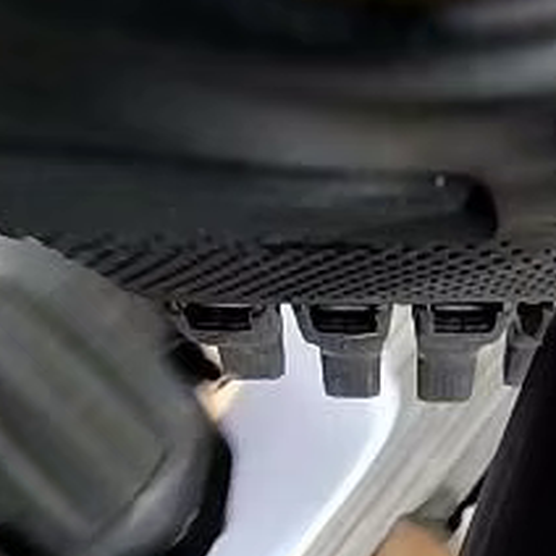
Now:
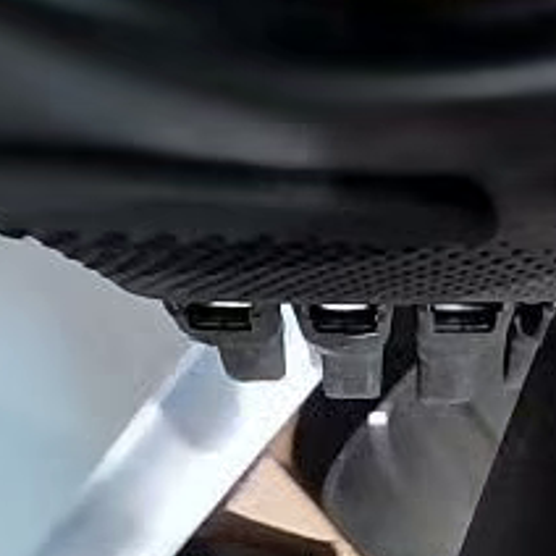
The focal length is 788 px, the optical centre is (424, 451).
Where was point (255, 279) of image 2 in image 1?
on the gripper
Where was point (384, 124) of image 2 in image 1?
on the gripper
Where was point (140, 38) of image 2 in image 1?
on the gripper
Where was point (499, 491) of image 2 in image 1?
on the gripper
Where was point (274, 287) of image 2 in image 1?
on the gripper
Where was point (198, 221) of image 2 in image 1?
on the gripper
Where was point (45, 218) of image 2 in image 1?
on the gripper
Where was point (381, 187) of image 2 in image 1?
on the gripper
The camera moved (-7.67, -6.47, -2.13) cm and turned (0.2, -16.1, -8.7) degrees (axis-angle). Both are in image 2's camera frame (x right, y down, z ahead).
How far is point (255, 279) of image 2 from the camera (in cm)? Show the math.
Match in image 1: it moves with the camera, so can't triangulate
Depth by eye: about 8.7 cm
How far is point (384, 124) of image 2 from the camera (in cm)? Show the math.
Match in image 1: it moves with the camera, so can't triangulate
Depth by eye: about 5.0 cm
